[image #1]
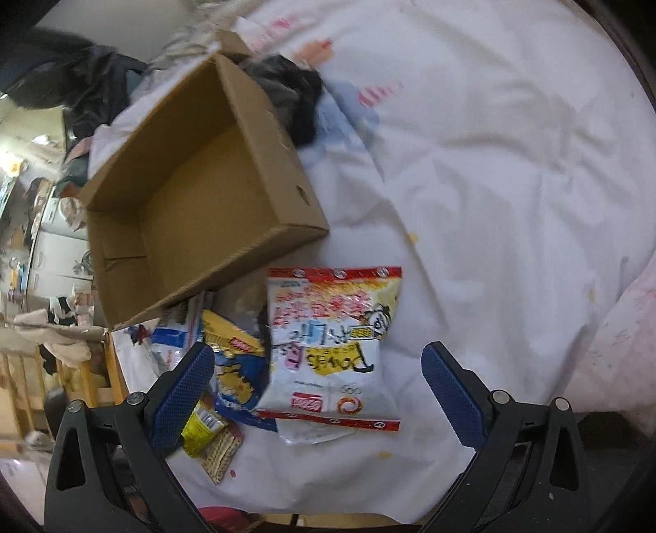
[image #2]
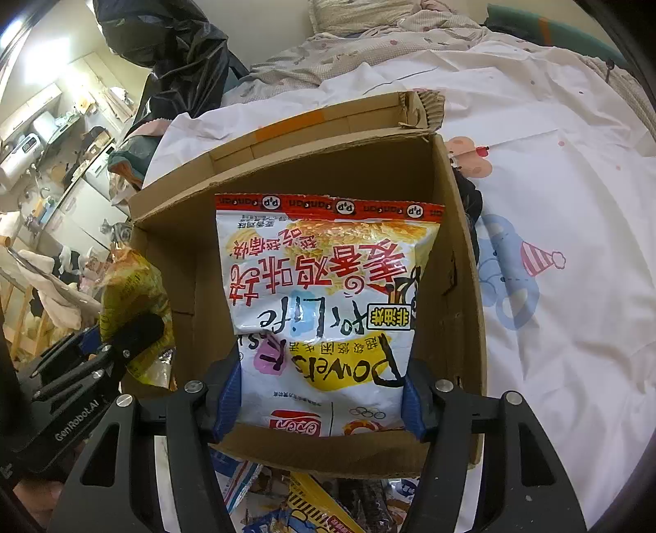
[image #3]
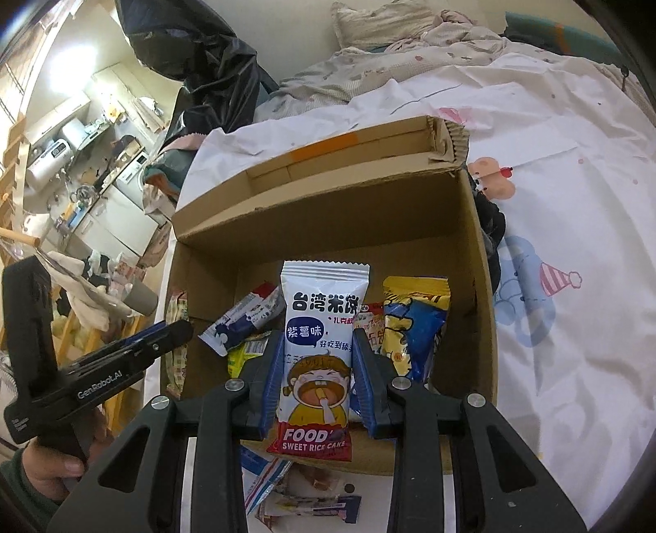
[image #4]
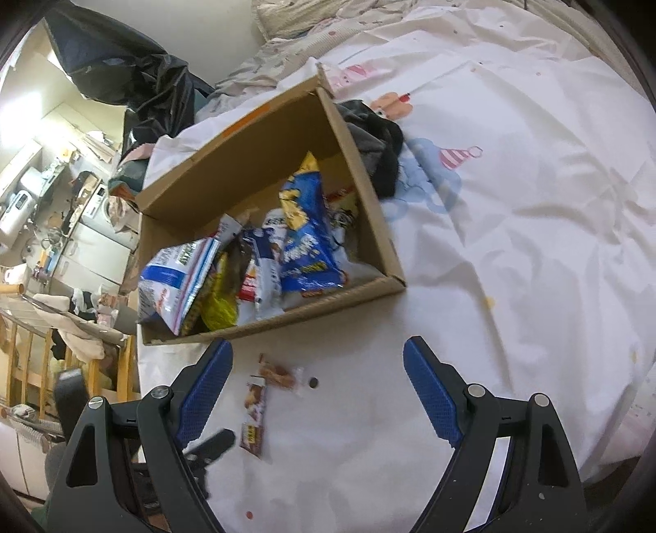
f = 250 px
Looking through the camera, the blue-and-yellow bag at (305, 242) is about 185 millimeters away.
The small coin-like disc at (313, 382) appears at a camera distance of 216 millimeters.
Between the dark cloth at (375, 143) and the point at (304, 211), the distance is 133 millimeters.
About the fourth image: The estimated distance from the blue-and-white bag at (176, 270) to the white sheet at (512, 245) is 308 millimeters.
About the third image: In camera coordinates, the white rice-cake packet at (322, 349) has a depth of 110 millimeters.
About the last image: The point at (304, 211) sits 194 millimeters from the camera.
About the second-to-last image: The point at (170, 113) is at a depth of 2377 millimeters.
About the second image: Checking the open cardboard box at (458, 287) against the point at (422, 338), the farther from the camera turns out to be the point at (422, 338).
